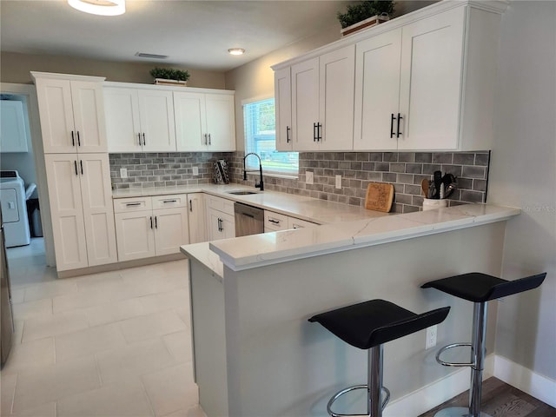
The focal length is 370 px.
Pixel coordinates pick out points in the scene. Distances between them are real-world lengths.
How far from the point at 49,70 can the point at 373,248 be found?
4268 millimetres

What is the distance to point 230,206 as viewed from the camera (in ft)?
12.9

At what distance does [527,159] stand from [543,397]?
1321 mm

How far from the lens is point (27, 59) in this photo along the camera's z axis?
13.3 feet

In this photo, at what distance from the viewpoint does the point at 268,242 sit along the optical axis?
1.43 metres

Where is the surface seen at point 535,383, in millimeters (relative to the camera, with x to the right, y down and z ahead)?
(1456, 989, 2098)

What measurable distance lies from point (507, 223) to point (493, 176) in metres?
0.28

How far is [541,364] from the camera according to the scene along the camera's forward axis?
81.7 inches

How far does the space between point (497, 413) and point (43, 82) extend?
14.9 ft

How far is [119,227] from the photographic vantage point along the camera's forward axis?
13.9ft

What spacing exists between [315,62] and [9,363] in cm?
303

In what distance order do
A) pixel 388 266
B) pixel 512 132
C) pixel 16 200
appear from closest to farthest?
1. pixel 388 266
2. pixel 512 132
3. pixel 16 200

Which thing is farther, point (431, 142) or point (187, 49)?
point (187, 49)

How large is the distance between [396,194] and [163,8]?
2236 mm

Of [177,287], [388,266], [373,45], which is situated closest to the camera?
[388,266]

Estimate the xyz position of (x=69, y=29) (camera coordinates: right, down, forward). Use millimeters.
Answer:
(-1833, -1572, 3270)

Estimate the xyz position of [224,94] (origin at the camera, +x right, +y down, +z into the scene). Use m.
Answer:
(-0.71, -1.52, 4.95)

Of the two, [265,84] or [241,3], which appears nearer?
[241,3]

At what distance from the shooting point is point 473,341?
180cm

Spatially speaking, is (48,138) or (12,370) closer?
(12,370)

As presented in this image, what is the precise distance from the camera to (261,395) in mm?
1455

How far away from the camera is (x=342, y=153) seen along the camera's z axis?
10.6 ft

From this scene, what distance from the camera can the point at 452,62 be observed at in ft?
6.48
